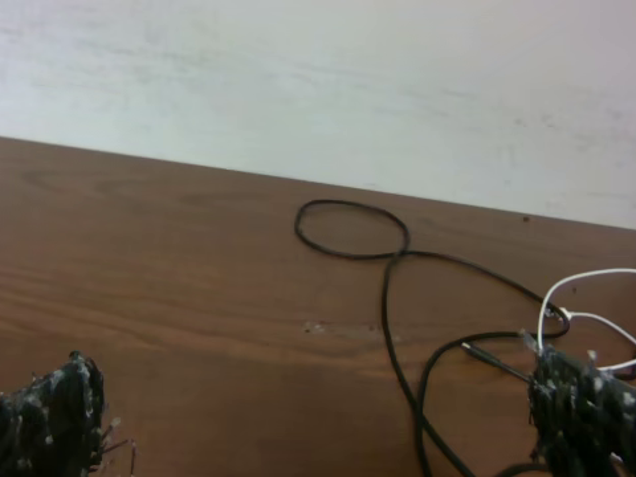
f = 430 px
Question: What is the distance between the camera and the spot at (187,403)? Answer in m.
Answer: About 0.276 metres from the camera.

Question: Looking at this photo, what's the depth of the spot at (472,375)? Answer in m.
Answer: I'd say 0.342 metres.

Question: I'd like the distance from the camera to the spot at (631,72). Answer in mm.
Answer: 552 millimetres.

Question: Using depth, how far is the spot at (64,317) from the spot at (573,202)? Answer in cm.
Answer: Roughly 66.3 centimetres in a straight line.

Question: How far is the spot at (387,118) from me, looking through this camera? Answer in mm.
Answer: About 578 millimetres from the camera.

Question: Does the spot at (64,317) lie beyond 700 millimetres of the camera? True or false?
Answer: false

